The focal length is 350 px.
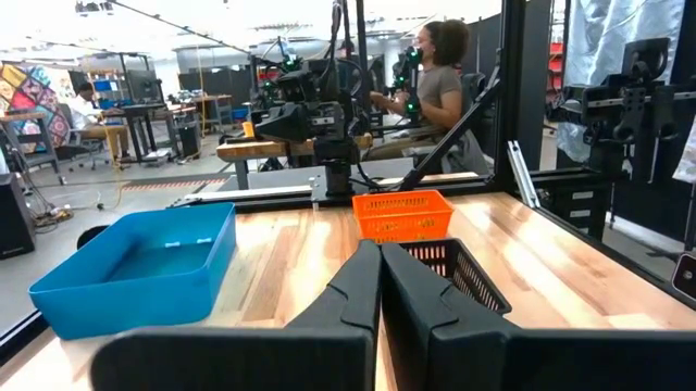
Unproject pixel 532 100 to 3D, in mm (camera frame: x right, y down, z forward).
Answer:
(1486, -801, 2859)

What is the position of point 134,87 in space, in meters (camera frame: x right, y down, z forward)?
(-2.894, -1.490, 4.681)

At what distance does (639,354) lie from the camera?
36 millimetres

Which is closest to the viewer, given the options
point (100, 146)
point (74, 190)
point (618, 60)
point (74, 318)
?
point (74, 318)

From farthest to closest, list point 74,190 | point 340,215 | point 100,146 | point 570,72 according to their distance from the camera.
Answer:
point 100,146 → point 74,190 → point 570,72 → point 340,215

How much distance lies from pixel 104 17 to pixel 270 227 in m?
5.360

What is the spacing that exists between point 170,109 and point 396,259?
5.545 m

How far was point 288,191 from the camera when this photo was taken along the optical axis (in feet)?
2.781

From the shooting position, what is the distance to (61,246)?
2.814 meters

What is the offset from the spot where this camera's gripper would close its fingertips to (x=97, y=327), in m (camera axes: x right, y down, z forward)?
(-0.295, 0.126, 0.283)

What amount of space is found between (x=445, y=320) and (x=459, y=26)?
6.907 feet

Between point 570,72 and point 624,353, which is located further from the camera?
point 570,72

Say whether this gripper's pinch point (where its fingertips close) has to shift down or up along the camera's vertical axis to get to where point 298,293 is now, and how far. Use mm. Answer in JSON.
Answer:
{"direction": "down", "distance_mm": 104}

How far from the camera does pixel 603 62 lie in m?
2.241

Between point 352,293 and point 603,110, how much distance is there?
2.661 feet

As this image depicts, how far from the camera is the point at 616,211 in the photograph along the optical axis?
2.485 meters

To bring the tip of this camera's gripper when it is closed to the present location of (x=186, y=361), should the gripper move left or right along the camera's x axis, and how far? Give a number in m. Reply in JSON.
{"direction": "left", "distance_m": 0.026}

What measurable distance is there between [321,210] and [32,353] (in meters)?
0.487

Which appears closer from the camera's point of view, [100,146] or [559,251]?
[559,251]

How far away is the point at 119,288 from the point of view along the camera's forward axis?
0.378m

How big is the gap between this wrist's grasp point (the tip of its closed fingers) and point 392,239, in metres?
0.452

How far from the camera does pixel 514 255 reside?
1.664 ft

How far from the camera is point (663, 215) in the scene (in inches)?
84.14

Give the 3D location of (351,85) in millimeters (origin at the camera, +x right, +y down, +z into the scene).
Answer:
(3, -225, 699)

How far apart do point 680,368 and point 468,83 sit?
7.665 ft

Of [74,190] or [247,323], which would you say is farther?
[74,190]

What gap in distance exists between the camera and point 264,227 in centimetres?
67.8
